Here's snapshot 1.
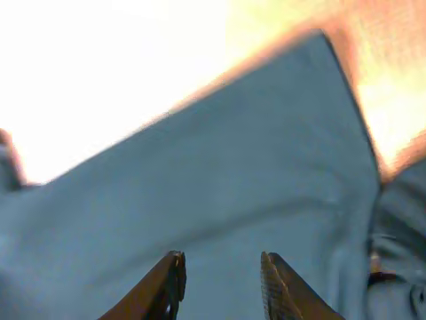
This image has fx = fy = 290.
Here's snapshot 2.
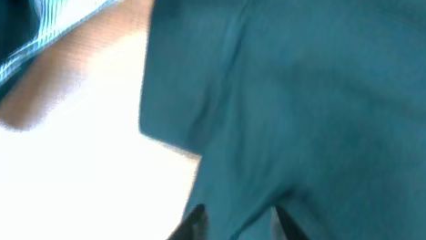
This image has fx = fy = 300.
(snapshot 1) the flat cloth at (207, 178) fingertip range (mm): 156
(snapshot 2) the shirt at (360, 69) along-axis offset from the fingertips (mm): 179
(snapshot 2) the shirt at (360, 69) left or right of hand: right
